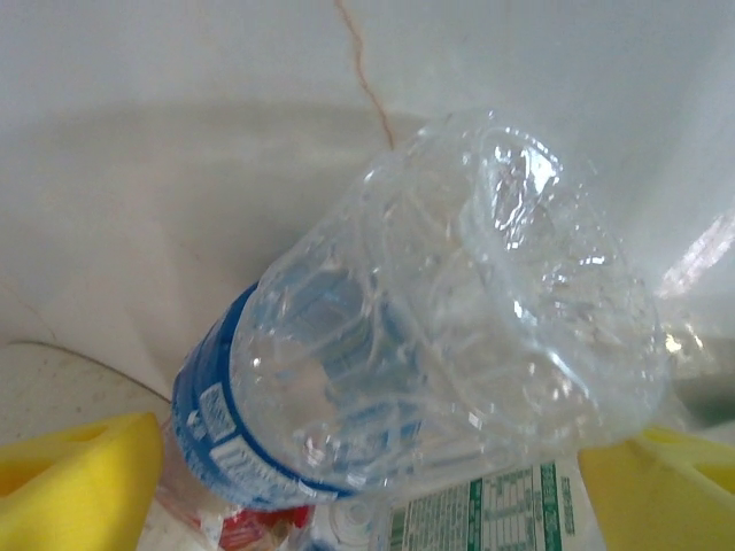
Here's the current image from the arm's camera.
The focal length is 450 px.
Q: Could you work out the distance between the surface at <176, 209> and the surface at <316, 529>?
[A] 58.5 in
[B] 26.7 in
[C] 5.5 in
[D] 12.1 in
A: [C]
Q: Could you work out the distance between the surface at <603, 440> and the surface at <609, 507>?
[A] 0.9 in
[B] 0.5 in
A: [B]
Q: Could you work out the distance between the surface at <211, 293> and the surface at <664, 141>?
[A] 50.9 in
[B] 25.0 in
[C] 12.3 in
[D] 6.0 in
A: [D]
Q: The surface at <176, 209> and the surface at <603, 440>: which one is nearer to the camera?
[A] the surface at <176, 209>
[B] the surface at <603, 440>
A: [B]
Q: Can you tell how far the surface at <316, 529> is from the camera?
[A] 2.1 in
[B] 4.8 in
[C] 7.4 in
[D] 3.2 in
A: [C]
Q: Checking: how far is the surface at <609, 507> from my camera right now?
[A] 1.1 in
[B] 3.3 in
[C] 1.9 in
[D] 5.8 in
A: [B]
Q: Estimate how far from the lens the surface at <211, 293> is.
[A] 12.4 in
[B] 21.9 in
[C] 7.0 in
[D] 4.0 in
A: [C]
